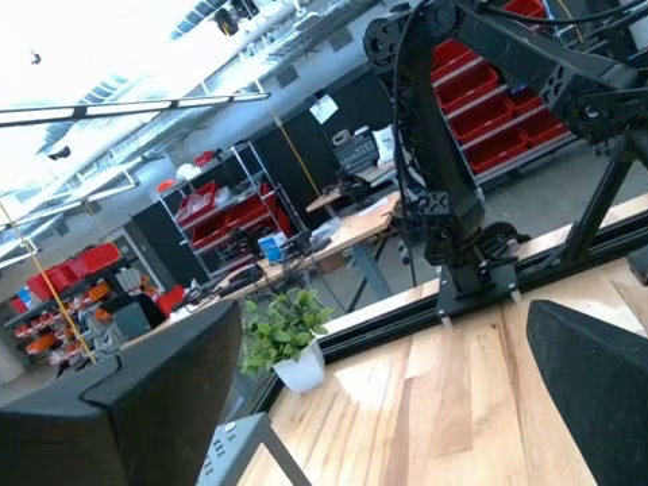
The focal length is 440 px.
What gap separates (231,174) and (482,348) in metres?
4.680

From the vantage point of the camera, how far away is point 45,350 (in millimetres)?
3224

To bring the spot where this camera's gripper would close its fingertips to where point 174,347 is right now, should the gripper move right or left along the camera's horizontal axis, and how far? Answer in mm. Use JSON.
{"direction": "left", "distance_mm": 42}

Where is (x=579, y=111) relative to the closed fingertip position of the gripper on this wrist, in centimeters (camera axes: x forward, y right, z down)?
(30.0, 23.2, -14.8)

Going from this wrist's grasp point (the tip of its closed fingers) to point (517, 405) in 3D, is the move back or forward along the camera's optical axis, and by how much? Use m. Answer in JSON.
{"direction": "forward", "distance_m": 0.315}

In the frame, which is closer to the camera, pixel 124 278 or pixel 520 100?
pixel 124 278

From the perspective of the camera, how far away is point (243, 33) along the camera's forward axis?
4.553m

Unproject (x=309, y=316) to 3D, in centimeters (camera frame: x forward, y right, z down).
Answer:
(68.2, -2.1, 11.4)

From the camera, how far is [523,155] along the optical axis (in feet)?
13.411

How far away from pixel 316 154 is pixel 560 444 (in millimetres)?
4634

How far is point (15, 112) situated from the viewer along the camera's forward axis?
336.0 centimetres

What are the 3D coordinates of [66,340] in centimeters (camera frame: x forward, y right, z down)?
(308.2, -176.5, 67.5)

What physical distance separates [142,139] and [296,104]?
1729 mm

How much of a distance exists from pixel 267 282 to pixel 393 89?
1.785m

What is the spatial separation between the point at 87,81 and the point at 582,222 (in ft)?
14.627

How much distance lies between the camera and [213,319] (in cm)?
9.4

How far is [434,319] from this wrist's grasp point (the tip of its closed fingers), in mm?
591

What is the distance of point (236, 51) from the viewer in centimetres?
460.4

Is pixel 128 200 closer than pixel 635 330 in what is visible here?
No

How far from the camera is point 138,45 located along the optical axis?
4042 mm

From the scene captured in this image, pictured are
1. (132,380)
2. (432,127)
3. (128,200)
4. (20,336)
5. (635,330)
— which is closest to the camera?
(132,380)

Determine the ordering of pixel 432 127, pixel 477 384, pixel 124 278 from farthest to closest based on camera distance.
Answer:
pixel 124 278
pixel 432 127
pixel 477 384

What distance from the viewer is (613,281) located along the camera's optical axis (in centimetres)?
52.4

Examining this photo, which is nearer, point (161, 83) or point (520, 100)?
point (520, 100)

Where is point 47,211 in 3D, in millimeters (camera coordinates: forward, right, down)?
(4755, -2908, -335)

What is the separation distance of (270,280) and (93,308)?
1.343 m

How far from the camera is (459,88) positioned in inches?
158.53
